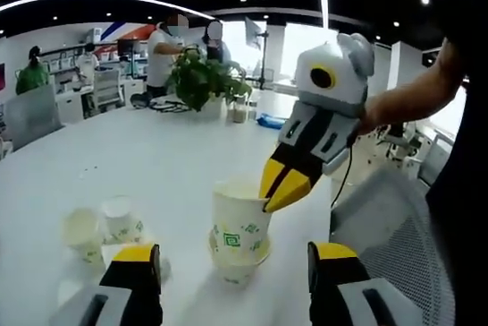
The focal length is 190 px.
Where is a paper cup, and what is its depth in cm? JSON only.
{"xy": [240, 218], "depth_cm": 17.0}
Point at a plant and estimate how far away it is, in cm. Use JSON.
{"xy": [197, 78], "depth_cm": 71.7}
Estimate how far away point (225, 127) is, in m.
0.80
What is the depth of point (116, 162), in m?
0.48
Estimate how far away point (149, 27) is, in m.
4.67
